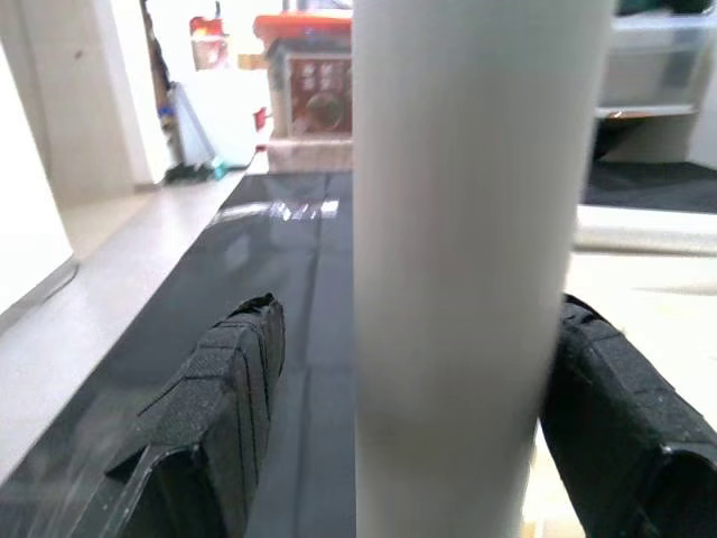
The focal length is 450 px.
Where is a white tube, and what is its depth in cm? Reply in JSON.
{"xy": [476, 90], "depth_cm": 5.8}
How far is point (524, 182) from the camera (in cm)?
6.1
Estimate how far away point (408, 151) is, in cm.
6.3
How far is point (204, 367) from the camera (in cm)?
7.2
